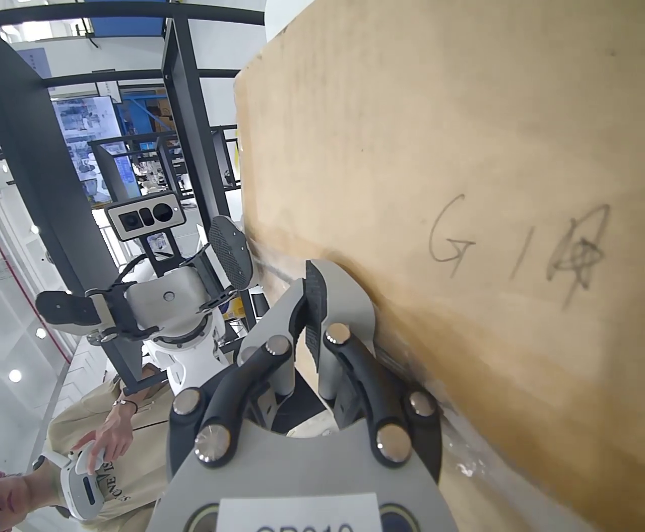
Pixel (281, 369) sits 8.0 centimetres from the camera.
In the depth comparison of pixel (346, 226) and pixel (83, 241), the closer one is pixel (346, 226).
Relative to the camera, pixel (190, 295) sits at a depth of 20.8 centimetres.
Seen from the camera, of pixel (204, 136) and pixel (244, 241) the further one is pixel (204, 136).
Along the camera's viewing axis, pixel (436, 339) is 7.6 centimetres out.
The distance of pixel (436, 339) from pixel (204, 136) is about 61.2 centimetres.
Measured in 3D, the distance from pixel (346, 226) to pixel (190, 295) is 16.8 centimetres.
The direct distance between pixel (244, 241) and pixel (83, 241) works out to 58.5 centimetres.
